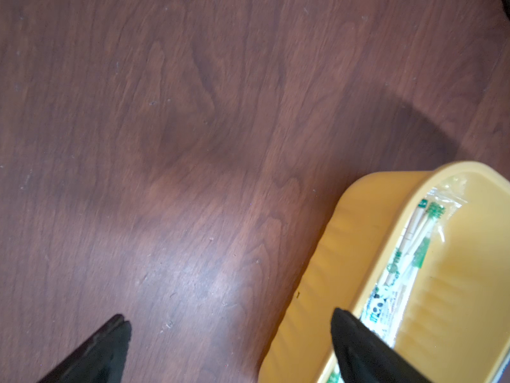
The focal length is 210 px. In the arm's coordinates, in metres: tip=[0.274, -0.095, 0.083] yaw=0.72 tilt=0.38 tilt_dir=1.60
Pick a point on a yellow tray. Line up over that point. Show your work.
Yellow tray: pixel (478, 283)
Going straight down, the gripper lands at: (211, 249)
Error right in the image: about 0.226 m
Error up in the image: about -0.038 m
Image right, in the arm's axes = (cos(yaw), sin(yaw)) = (cos(0.72), sin(0.72)) = (0.752, 0.659)
Image up, in the arm's axes = (-sin(yaw), cos(yaw)) = (-0.659, 0.752)
Move = error right * image right + error up * image up = 0.226 * (0.752, 0.659) + (-0.038) * (-0.659, 0.752) = (0.195, 0.120) m
Goal = tip + move = (0.274, -0.095) + (0.195, 0.120) = (0.469, 0.025) m
Distance to move = sqrt(0.195^2 + 0.120^2) = 0.229 m
Already lined up (within 0.02 m)? 0.229 >= 0.02, so no
